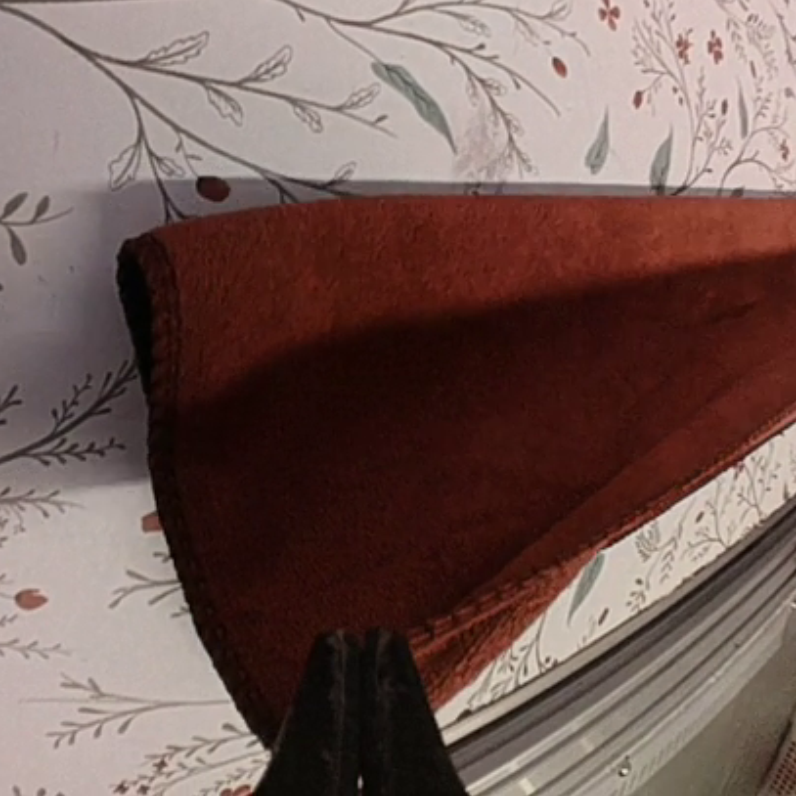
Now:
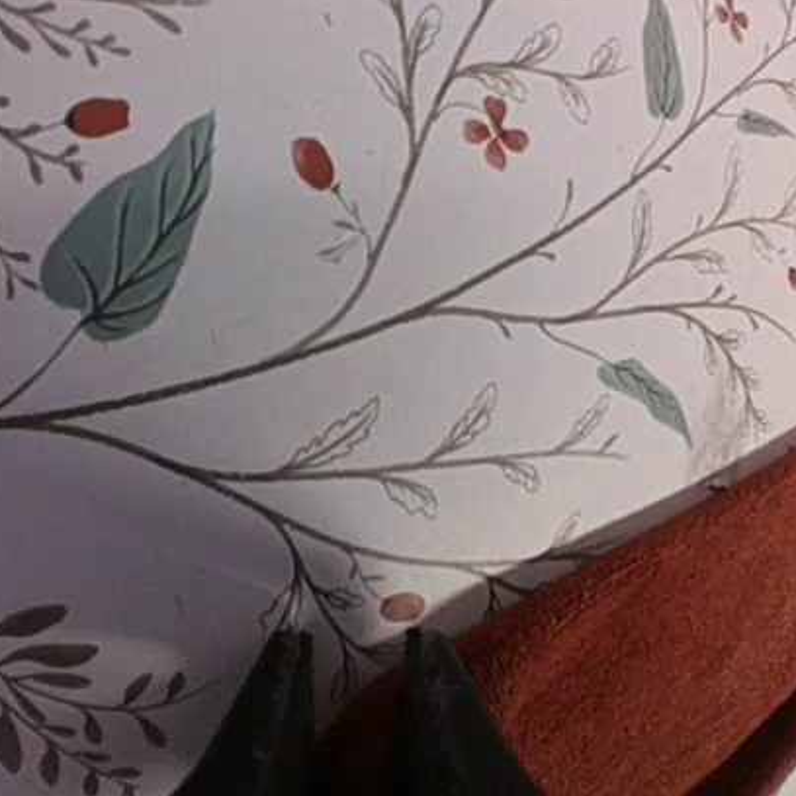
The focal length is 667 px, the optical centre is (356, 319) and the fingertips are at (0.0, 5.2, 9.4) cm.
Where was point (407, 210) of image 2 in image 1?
out of view
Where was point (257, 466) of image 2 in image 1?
[123, 55]
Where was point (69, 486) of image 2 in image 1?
[2, 44]
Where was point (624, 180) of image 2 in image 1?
out of view
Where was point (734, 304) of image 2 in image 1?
[496, 62]
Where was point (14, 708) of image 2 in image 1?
out of view
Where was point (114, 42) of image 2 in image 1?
out of view
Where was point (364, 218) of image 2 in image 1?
out of view
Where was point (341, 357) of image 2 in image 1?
[187, 2]
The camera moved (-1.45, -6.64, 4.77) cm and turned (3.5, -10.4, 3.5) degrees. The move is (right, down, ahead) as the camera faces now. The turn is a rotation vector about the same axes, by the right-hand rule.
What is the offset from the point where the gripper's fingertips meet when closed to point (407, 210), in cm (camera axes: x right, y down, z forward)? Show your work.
Match in image 1: out of view, so can't triangulate
Depth by eye ≈ 10.0 cm
Right of the camera = (x − centre x) × depth / focal length = (407 − 356) × 10.0 / 667 = 0.8 cm
Down from the camera = (y − centre y) × depth / focal length = (210 − 319) × 10.0 / 667 = -1.6 cm
Offset = (right, down, depth) − fingertips = (0.8, -1.6, 10.0) − (0.0, 5.2, 9.4) = (0.8, -6.8, 0.6) cm
Would closing now pinch that exact spot? no
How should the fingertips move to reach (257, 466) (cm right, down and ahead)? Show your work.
Match in image 1: (123, 55)
Lens distortion: too large to triangulate
Depth by eye ≈ 9.2 cm
Right of the camera = (x − centre x) × depth / focal length = (257 − 356) × 9.2 / 667 = -1.4 cm
Down from the camera = (y − centre y) × depth / focal length = (466 − 319) × 9.2 / 667 = 2.0 cm
Offset = (right, down, depth) − fingertips = (-1.4, 2.0, 9.2) − (0.0, 5.2, 9.4) = (-1.4, -3.2, -0.2) cm
Would closing now pinch that exact spot? no
